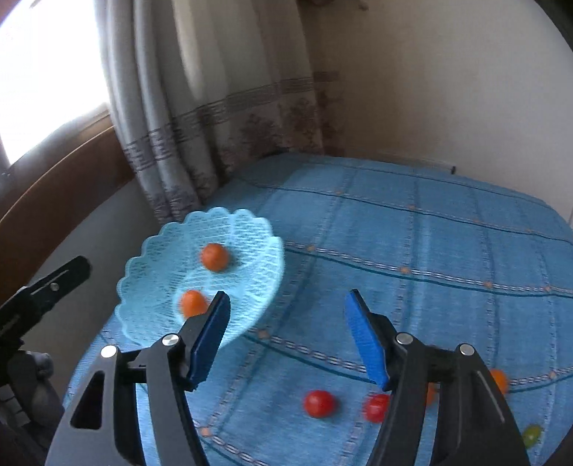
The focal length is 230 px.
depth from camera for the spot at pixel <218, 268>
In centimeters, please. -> 28.6 centimeters.
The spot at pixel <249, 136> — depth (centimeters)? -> 57.2 centimeters.
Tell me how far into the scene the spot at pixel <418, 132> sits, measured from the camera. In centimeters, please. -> 85.7 centimeters.
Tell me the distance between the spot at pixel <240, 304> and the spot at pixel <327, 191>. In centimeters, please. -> 24.3 centimeters.
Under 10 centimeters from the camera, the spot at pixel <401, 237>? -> No.
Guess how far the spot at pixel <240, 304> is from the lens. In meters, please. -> 0.258 meters.
